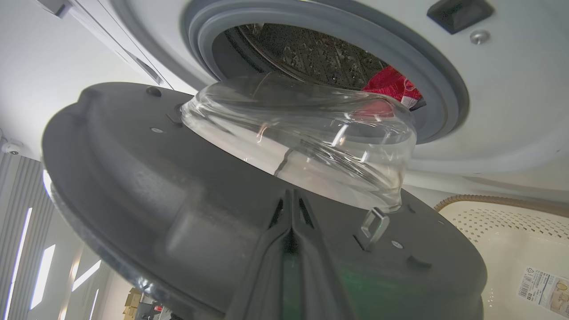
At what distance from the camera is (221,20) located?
0.19 metres

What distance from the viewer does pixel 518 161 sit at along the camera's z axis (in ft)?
0.72

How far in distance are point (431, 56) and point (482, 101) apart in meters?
0.06

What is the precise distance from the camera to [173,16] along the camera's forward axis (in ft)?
0.69

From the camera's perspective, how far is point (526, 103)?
13.8 centimetres

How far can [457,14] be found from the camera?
0.10 m

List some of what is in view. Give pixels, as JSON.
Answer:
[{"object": "door", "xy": [133, 177]}]

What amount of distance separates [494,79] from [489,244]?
412 mm

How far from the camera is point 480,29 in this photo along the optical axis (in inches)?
4.12

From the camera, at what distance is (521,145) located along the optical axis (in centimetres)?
19.0

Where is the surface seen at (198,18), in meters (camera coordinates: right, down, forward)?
(-0.080, -0.130, 0.199)

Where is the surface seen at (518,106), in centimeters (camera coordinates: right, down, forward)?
(16.6, -3.7, 14.5)

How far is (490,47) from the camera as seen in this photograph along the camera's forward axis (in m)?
0.11
